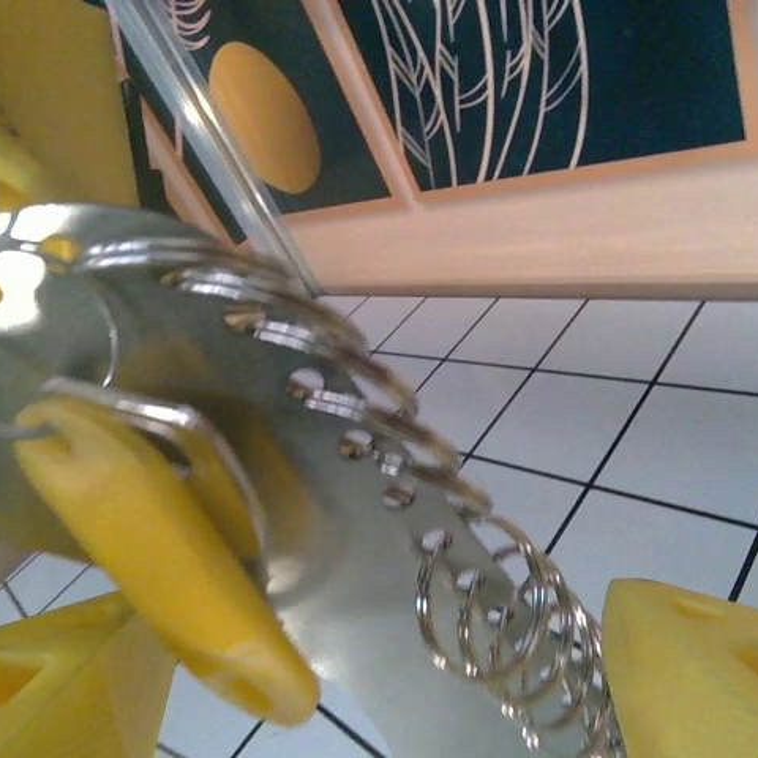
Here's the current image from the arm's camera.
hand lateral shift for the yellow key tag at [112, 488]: left 33 mm
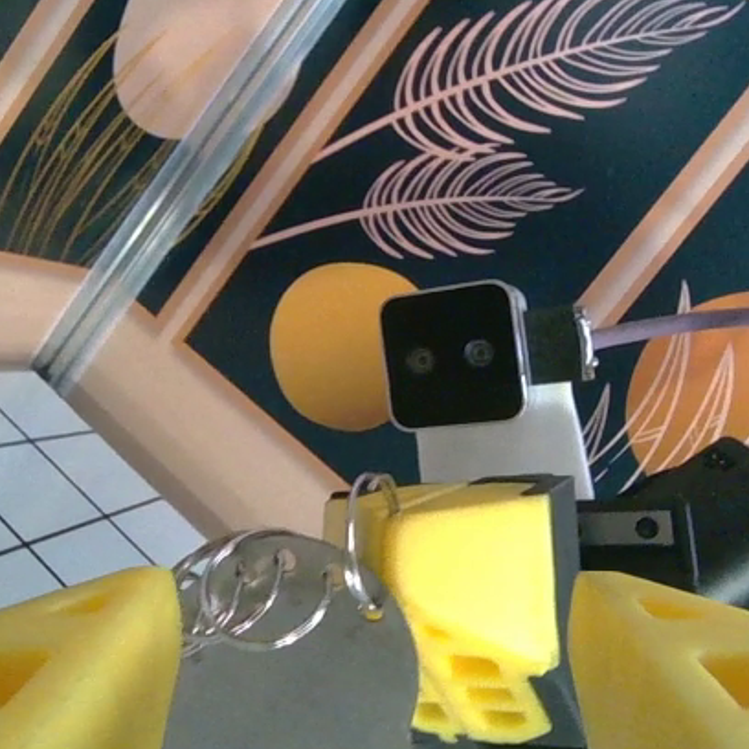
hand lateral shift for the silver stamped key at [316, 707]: left 9 mm
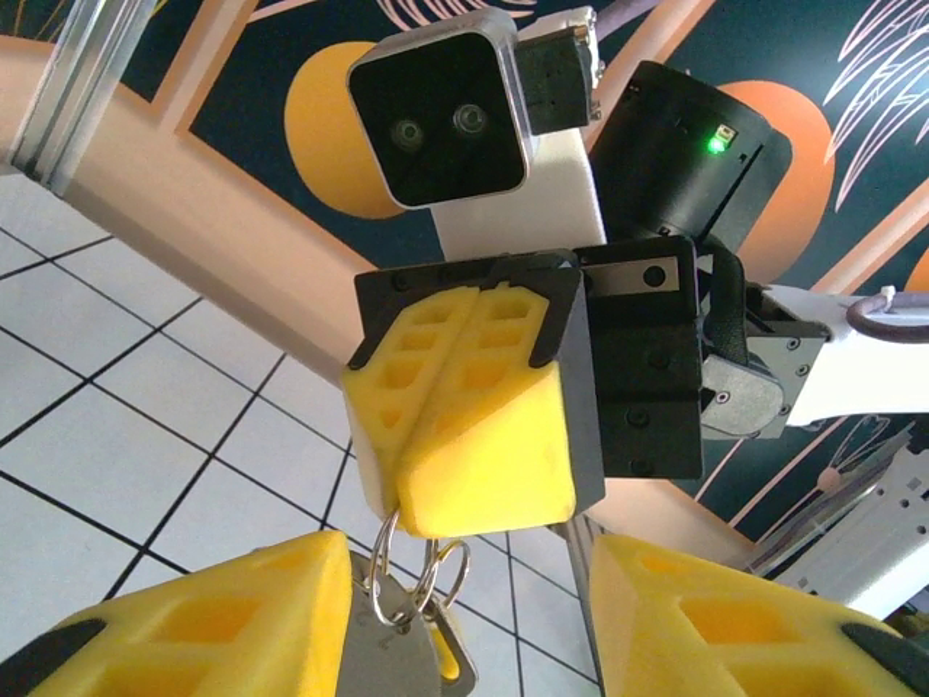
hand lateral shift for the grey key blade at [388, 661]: left 15 mm
